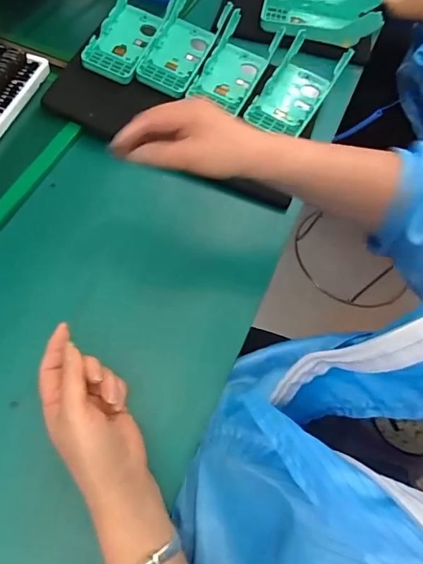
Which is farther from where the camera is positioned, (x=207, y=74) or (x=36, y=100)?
(x=207, y=74)

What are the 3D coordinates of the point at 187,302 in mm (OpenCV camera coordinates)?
(-40, 22, 554)

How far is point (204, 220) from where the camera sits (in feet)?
1.73

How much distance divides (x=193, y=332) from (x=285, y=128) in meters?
0.30

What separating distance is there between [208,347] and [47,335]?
0.680 ft

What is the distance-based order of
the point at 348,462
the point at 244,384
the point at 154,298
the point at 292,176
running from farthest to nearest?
1. the point at 154,298
2. the point at 244,384
3. the point at 292,176
4. the point at 348,462

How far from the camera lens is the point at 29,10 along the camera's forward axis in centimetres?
59.3

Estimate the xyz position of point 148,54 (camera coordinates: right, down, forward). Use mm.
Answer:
(-92, -321, 537)

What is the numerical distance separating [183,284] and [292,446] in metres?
0.33

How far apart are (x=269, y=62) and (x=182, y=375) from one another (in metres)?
0.45

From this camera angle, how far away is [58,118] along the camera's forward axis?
482 millimetres

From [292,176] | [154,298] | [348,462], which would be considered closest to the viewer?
[348,462]

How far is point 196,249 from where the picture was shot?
1.774 feet

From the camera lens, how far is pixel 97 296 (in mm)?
522

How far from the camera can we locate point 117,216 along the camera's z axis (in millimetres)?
504

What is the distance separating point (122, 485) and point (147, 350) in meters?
0.24

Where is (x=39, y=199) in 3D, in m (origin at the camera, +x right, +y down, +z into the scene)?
(-0.212, -0.102, 0.457)

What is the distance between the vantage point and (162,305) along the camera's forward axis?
1.798 ft

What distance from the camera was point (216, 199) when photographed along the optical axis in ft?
1.70

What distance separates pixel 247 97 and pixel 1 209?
1.183 feet

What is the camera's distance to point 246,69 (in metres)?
0.59

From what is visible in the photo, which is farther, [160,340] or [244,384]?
[160,340]
